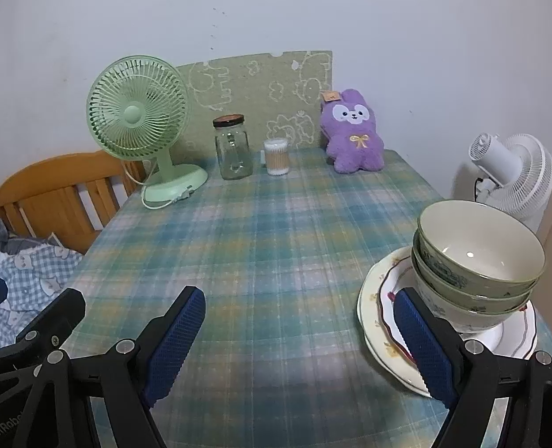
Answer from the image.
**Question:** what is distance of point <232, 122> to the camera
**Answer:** I'd say 55.5 cm.

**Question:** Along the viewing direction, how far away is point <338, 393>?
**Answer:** About 21.4 cm from the camera.

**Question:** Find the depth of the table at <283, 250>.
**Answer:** Looks like 39.9 cm.

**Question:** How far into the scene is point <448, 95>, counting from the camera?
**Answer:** The camera is 61.9 cm from point <448, 95>.

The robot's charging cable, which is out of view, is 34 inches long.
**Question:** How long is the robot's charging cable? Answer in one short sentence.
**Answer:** The charging cable is 34 inches long.

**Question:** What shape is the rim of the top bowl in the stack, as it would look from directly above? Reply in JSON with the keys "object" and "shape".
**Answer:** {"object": "top bowl rim", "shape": "circle"}

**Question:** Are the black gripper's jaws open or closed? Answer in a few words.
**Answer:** They are open.

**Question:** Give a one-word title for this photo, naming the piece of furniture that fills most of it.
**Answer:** Table

